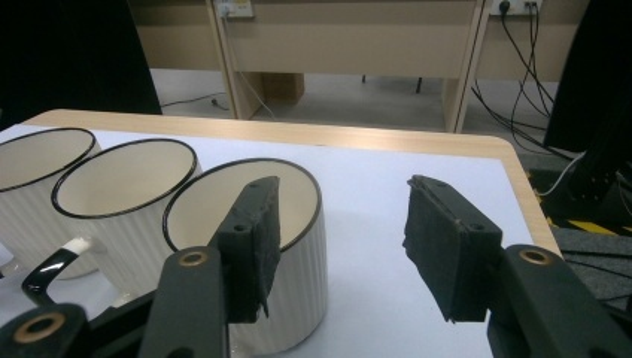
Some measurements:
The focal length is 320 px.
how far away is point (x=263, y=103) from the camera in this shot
6.9 feet
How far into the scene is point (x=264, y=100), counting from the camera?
7.1 feet
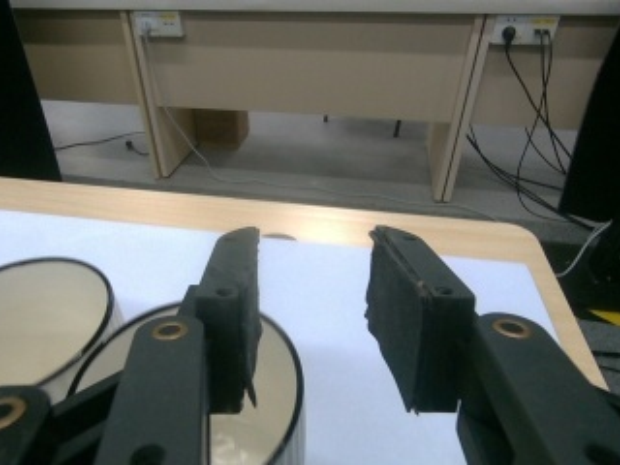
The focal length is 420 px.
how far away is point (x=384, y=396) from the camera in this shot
0.8 feet
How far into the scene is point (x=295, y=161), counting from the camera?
6.6 feet
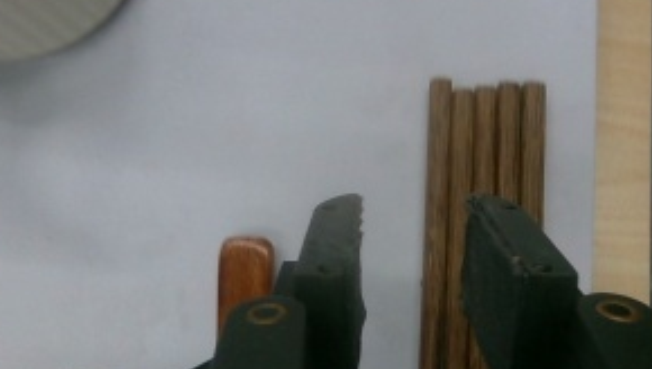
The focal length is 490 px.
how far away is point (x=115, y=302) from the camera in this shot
0.5 feet
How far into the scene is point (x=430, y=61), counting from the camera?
0.5 feet
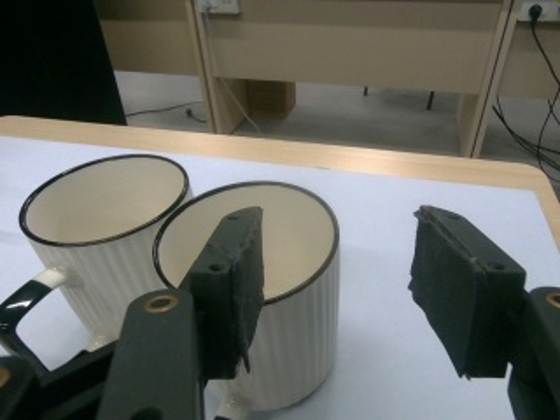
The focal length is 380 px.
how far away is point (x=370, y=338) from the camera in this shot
0.8 feet
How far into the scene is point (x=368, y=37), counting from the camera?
4.7 feet
